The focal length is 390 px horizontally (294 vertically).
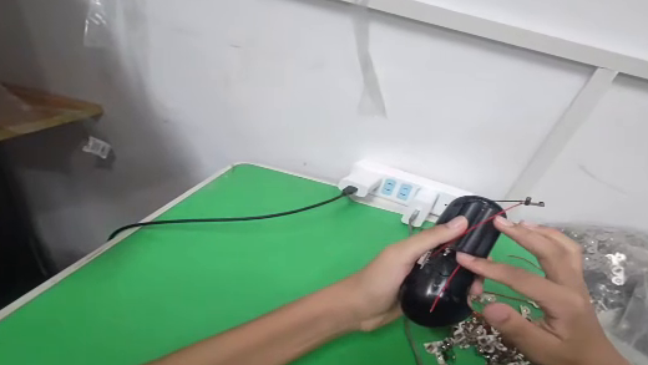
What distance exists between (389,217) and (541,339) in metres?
0.291

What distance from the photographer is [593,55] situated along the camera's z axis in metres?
0.369

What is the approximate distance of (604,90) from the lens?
38.8 centimetres

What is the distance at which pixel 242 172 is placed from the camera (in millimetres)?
603

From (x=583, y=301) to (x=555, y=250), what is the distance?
5.2cm

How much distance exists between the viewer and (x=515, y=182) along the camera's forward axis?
512 millimetres

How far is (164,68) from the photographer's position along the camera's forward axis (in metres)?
0.604

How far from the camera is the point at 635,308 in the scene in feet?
1.191

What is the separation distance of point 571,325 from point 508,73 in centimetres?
35.9

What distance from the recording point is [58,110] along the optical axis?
2.122ft

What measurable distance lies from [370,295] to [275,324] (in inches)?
2.75

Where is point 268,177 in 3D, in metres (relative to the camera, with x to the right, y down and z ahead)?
(-0.070, -0.010, 0.600)

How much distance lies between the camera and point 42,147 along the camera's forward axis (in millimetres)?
802

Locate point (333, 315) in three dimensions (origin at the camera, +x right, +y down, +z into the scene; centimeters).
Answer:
(1.1, 13.0, 29.9)

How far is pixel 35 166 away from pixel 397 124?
0.679 meters

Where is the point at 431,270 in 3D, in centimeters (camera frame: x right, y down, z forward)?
(9.0, 9.7, 31.5)

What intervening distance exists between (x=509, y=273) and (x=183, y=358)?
0.230m

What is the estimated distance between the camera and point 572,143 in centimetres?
44.5
